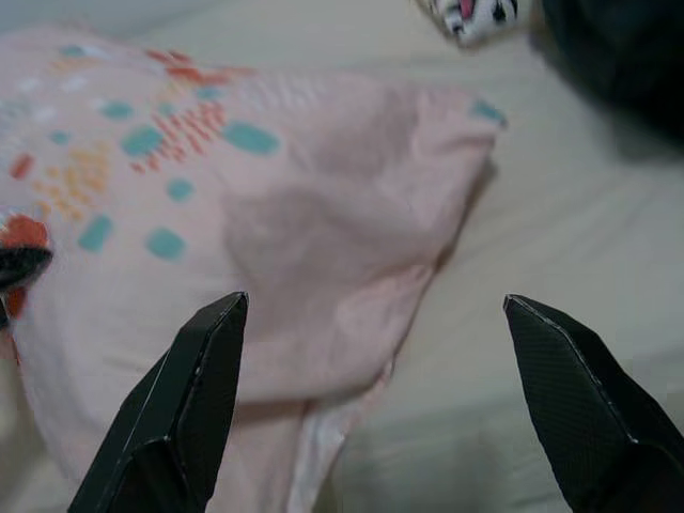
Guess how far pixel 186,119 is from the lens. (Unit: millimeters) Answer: 303 millimeters
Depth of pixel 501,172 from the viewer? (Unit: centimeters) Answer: 40.1 centimeters
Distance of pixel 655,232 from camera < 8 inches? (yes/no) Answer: no
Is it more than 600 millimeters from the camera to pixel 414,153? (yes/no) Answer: no
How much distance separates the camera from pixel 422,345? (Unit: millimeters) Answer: 321 millimeters
